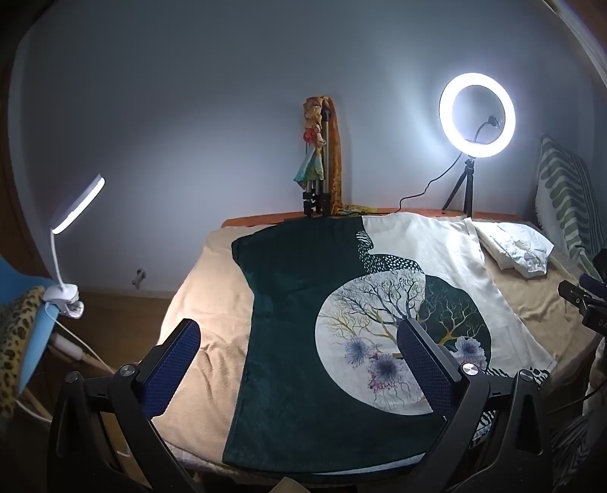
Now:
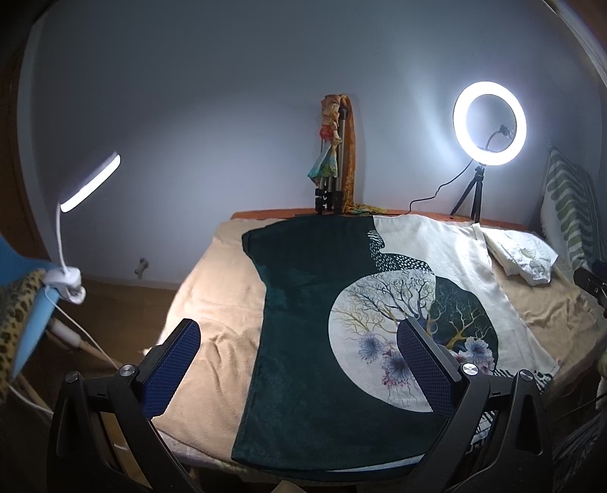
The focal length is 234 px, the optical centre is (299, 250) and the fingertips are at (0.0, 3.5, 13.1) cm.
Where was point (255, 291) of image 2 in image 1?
[244, 298]
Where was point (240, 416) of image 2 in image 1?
[230, 422]
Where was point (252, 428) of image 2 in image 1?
[240, 432]
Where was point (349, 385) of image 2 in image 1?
[335, 389]
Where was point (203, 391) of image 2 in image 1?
[196, 399]
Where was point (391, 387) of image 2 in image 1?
[377, 391]
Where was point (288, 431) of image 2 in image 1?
[276, 434]
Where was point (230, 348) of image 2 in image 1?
[220, 356]
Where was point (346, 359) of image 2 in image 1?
[332, 364]
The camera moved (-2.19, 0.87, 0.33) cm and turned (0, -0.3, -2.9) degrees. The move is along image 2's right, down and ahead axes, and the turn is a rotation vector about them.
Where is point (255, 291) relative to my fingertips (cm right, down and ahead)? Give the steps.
In image 1: (244, 298)
Lens distortion: too large to triangulate
Estimated depth ~ 36.9 cm
Right of the camera = (x - centre x) * depth / focal length = (255 - 299) * 36.9 / 234 = -6.9 cm
Down from the camera = (y - centre y) * depth / focal length = (291 - 250) * 36.9 / 234 = 6.5 cm
From the fingertips = (right, down, depth) - fingertips = (-6.9, 6.5, 36.9) - (0.0, 3.5, 13.1) = (-6.9, 3.0, 23.8) cm
If I closed now, would that point be between the fingertips? no
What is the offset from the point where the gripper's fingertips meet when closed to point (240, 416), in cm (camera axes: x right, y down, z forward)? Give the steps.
In image 1: (230, 422)
Lens distortion: too large to triangulate
Estimated depth ~ 19.6 cm
Right of the camera ~ -6.2 cm
Down from the camera ~ 17.7 cm
From the fingertips = (right, down, depth) - fingertips = (-6.2, 17.7, 19.6) - (0.0, 3.5, 13.1) = (-6.2, 14.2, 6.5) cm
If I closed now, would that point be between the fingertips? no
